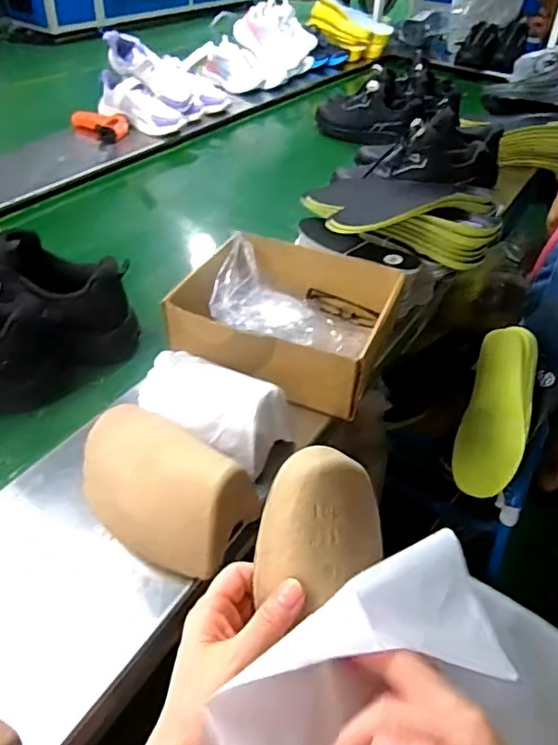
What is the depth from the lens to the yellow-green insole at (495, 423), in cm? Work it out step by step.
Edge pixels: (522, 327), (474, 498)
True span parallel to the image plane ≈ 30.0 cm
Apparent span = √((522 − 474)² + (498 − 327)²) = 178 px
Focal length ≈ 560 px
Depth = focal length × true span / apparent span = 560 × 30.0 / 178 = 94.4 cm
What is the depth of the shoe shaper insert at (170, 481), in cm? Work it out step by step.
Edge pixels: (96, 419), (255, 521)
True span parallel to the image plane ≈ 18.7 cm
Apparent span = √((255 − 96)² + (521 − 419)²) = 189 px
Depth = focal length × true span / apparent span = 560 × 18.7 / 189 = 55.4 cm
